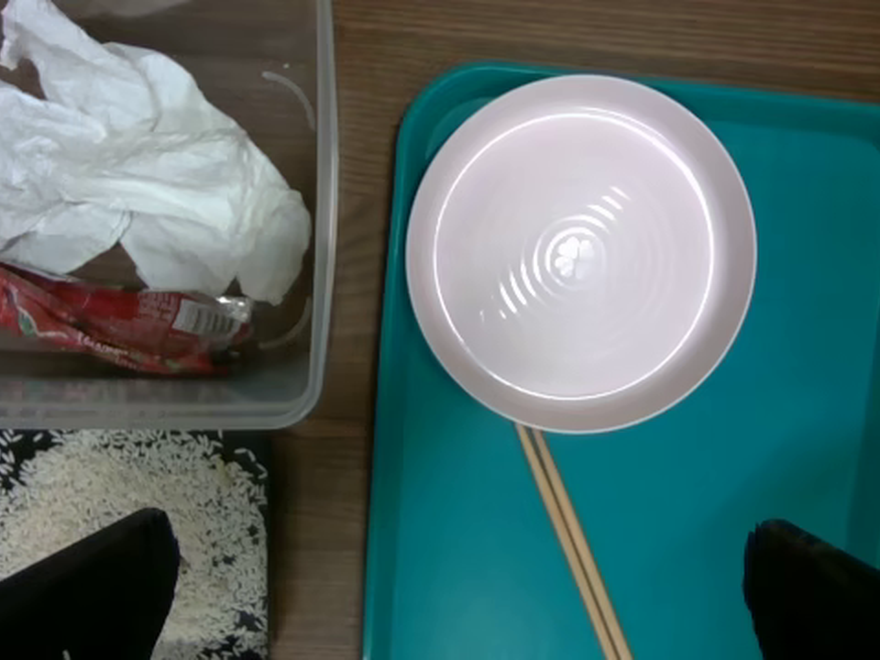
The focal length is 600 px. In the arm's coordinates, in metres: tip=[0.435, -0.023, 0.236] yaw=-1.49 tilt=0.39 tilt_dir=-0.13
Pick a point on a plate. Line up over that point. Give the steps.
Plate: at (582, 237)
Going straight down, the gripper lands at: (425, 359)
Gap right in the image ~ 0.085 m
Gap up in the image ~ 0.068 m
Image right, in the arm's axes = (cos(yaw), sin(yaw)) = (cos(-1.49), sin(-1.49)) = (0.081, -0.997)
Image up, in the arm's axes = (-sin(yaw), cos(yaw)) = (0.997, 0.081)
Move = gap right * image right + gap up * image up = 0.085 * (0.081, -0.997) + 0.068 * (0.997, 0.081) = (0.075, -0.079) m
New position = tip + move = (0.435, -0.023) + (0.075, -0.079) = (0.510, -0.102) m
Length of the move = sqrt(0.075**2 + (-0.079)**2) = 0.109 m
Lined up before the move (within 0.02 m)? 0.109 >= 0.02, so no
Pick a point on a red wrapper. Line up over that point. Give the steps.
Red wrapper: at (154, 330)
Going straight down, the gripper lands at: (425, 359)
Gap right in the image ~ -0.138 m
Gap up in the image ~ 0.016 m
Image right, in the arm's axes = (cos(yaw), sin(yaw)) = (cos(-1.49), sin(-1.49)) = (0.081, -0.997)
Image up, in the arm's axes = (-sin(yaw), cos(yaw)) = (0.997, 0.081)
Move = gap right * image right + gap up * image up = -0.138 * (0.081, -0.997) + 0.016 * (0.997, 0.081) = (0.005, 0.139) m
New position = tip + move = (0.435, -0.023) + (0.005, 0.139) = (0.440, 0.116) m
Length of the move = sqrt(0.005**2 + 0.139**2) = 0.139 m
Lined up before the move (within 0.02 m)? 0.139 >= 0.02, so no
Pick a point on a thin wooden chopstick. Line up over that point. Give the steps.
Thin wooden chopstick: at (554, 494)
Going straight down, the gripper lands at: (425, 359)
Gap right in the image ~ 0.075 m
Gap up in the image ~ -0.078 m
Image right, in the arm's axes = (cos(yaw), sin(yaw)) = (cos(-1.49), sin(-1.49)) = (0.081, -0.997)
Image up, in the arm's axes = (-sin(yaw), cos(yaw)) = (0.997, 0.081)
Move = gap right * image right + gap up * image up = 0.075 * (0.081, -0.997) + (-0.078) * (0.997, 0.081) = (-0.072, -0.081) m
New position = tip + move = (0.435, -0.023) + (-0.072, -0.081) = (0.363, -0.104) m
Length of the move = sqrt((-0.072)**2 + (-0.081)**2) = 0.108 m
Lined up before the move (within 0.02 m)? 0.108 >= 0.02, so no
